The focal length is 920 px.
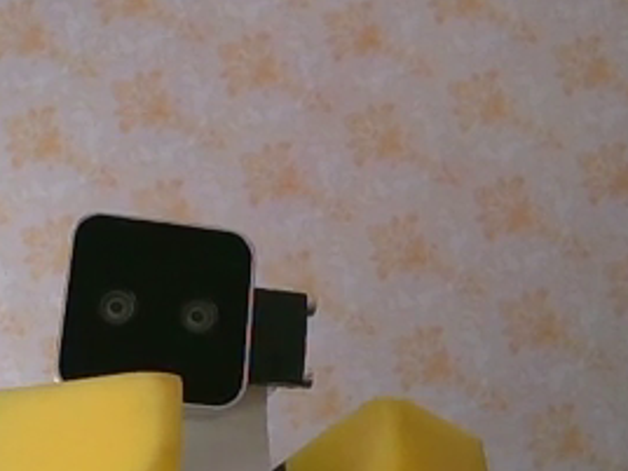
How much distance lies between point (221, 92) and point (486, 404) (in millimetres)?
337

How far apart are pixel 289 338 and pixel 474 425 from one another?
1.858 feet

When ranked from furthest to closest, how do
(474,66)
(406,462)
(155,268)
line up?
(474,66) > (155,268) > (406,462)

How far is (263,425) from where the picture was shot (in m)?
0.20

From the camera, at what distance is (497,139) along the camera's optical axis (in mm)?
785

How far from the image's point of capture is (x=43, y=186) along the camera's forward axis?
0.75 m

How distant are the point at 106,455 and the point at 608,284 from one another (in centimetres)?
71.6

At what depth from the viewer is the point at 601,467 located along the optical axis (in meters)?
0.74

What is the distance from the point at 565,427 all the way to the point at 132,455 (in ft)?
2.27

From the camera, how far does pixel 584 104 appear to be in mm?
796

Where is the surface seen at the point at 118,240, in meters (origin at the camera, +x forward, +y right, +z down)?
(0.205, -0.044, 0.001)

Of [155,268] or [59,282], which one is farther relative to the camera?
[59,282]

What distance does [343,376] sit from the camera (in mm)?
741

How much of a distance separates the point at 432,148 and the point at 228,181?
172 mm

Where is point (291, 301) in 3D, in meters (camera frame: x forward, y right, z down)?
(0.211, -0.005, 0.015)

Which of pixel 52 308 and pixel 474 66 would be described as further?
pixel 474 66

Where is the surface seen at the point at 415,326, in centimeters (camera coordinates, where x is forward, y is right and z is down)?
(75.2, 8.2, 7.5)

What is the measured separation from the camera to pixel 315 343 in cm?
74.4

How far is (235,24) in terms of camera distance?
786mm

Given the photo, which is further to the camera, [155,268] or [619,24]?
[619,24]

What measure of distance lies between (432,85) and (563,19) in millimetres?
128

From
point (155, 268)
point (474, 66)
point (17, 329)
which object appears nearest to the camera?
point (155, 268)

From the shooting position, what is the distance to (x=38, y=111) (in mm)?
760
